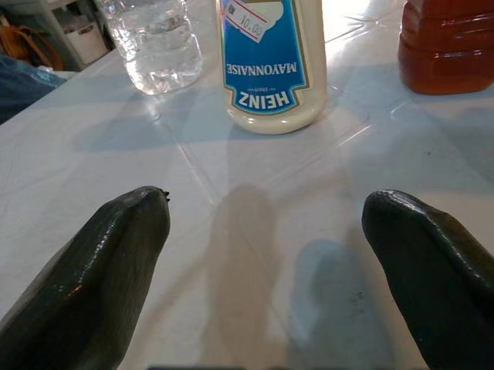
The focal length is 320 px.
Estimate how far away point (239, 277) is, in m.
0.120
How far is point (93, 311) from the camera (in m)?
0.060
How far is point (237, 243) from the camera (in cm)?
13.2
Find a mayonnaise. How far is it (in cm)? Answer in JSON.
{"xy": [270, 62], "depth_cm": 15.1}
